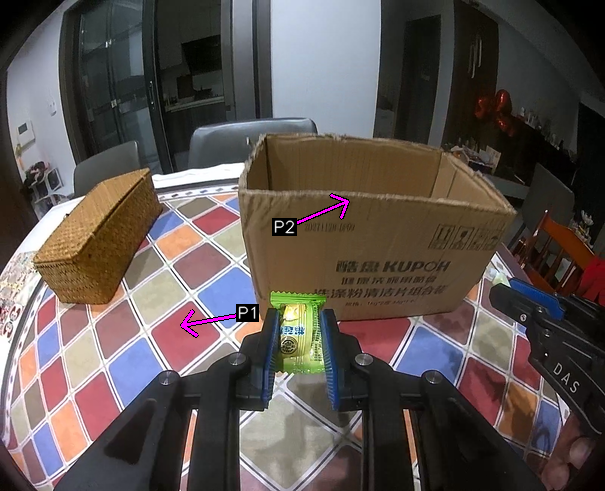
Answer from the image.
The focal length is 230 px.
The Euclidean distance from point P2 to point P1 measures 21.7 cm.
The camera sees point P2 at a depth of 13.3 cm.
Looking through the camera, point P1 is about 22.9 cm away.
